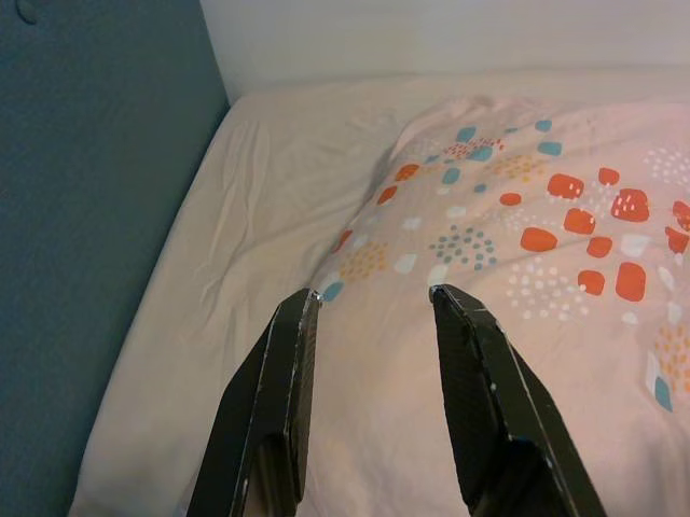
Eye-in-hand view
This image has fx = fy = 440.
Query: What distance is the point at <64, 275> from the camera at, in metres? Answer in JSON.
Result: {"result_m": 0.448}
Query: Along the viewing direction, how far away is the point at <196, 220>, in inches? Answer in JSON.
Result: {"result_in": 26.9}
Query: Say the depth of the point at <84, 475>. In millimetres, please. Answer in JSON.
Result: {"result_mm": 441}
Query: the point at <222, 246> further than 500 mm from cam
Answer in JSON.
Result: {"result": true}
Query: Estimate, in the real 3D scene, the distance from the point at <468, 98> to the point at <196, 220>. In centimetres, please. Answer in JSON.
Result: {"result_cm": 45.6}
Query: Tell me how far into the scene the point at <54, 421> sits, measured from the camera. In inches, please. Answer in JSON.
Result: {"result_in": 17.4}
